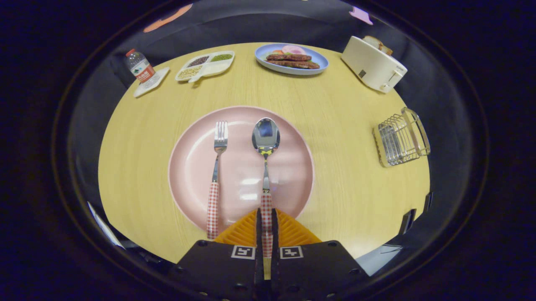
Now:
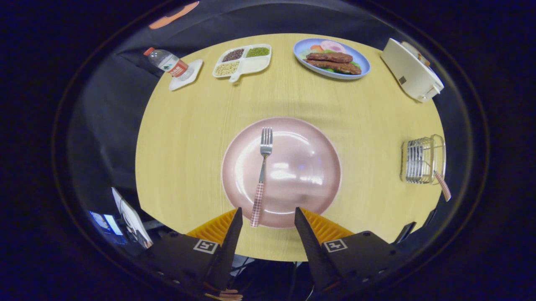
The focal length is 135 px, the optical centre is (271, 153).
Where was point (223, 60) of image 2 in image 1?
[188, 66]
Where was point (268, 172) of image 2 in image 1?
[223, 169]
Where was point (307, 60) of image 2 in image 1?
[267, 60]
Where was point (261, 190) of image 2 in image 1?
[215, 190]
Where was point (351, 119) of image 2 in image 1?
[312, 109]
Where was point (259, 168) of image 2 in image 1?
[214, 166]
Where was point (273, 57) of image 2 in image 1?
[235, 61]
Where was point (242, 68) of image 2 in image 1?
[204, 71]
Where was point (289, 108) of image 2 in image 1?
[246, 103]
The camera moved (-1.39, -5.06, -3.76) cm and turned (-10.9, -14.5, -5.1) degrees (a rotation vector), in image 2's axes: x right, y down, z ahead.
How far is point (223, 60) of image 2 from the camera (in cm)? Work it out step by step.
Same point in image 1: (188, 66)
Lens distortion: too large to triangulate
Estimated depth ≈ 26.8 cm
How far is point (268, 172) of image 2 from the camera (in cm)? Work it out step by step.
Same point in image 1: (223, 169)
Lens distortion: small
Without the rotation = (223, 169) rotated by (10.9, 14.5, 5.1) degrees = (259, 140)
Disparity in y = 140 - 172 = -32 px
Pixels from centre = 140 - 153 = -13 px
Depth = (focal length · move down - pixels from centre · move ahead) / disparity = (135 · (-5.06) - (-13) · (-3.76)) / (-32) = (-683.1 - 48.88) / (-32) = -731.98 / (-32) = 22.9 cm
